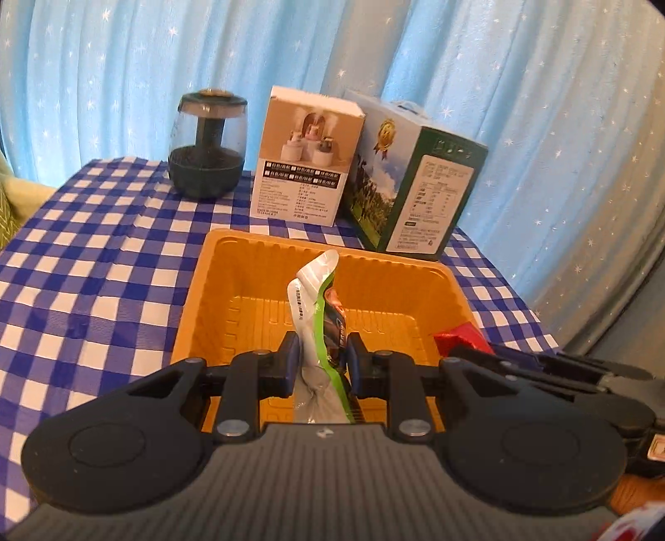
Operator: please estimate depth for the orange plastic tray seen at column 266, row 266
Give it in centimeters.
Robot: About 30.7 cm from the camera.
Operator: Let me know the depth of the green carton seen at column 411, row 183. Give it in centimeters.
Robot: Its depth is about 37.7 cm.
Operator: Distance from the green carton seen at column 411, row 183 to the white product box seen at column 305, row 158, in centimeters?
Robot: Just about 14.9 cm.
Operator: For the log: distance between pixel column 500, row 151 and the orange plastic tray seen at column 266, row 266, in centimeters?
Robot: ~69.1 cm
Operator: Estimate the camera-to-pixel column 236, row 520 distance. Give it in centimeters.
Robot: About 3.5 cm from the camera.
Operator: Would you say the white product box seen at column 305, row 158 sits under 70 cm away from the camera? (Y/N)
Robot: Y
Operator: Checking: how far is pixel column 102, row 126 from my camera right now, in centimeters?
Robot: I'd say 64.9 cm.
